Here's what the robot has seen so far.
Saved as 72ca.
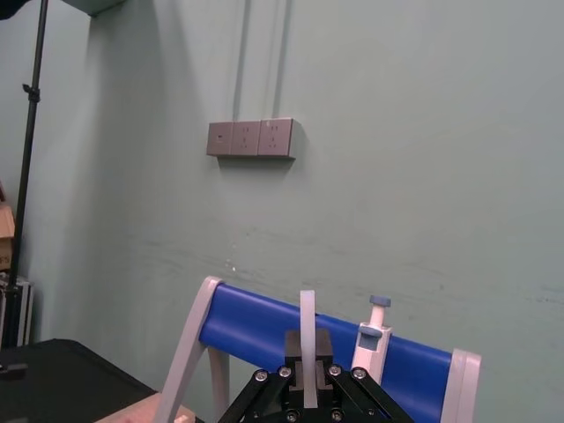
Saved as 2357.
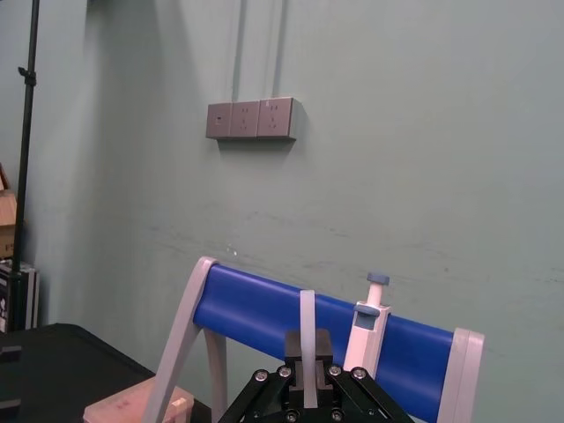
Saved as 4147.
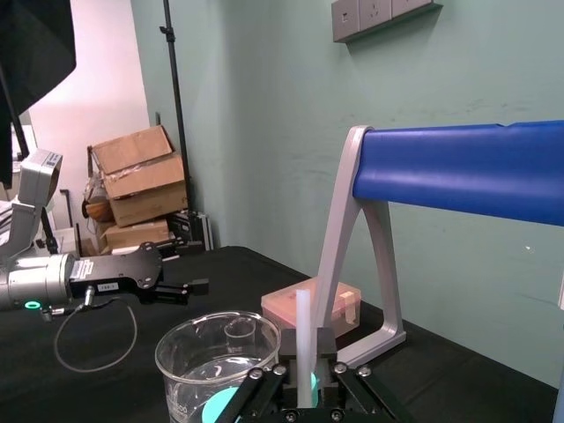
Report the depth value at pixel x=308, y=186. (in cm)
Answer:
Somewhere near 107 centimetres.
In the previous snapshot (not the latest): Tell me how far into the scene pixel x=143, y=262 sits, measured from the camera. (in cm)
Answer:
Its depth is about 111 centimetres.
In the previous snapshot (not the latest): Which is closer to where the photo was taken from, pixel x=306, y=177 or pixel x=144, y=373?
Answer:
Pixel x=144, y=373, I think.
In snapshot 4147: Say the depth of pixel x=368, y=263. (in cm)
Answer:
Roughly 91 centimetres.
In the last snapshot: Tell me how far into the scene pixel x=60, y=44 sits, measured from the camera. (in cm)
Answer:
Looks like 105 centimetres.
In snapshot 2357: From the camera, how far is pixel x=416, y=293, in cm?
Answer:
Looks like 64 centimetres.
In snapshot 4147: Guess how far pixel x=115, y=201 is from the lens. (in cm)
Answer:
Looks like 169 centimetres.
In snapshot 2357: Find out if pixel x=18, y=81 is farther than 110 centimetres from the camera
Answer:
Yep.
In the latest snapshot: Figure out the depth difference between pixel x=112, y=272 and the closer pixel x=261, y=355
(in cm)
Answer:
It's 9 centimetres farther away.
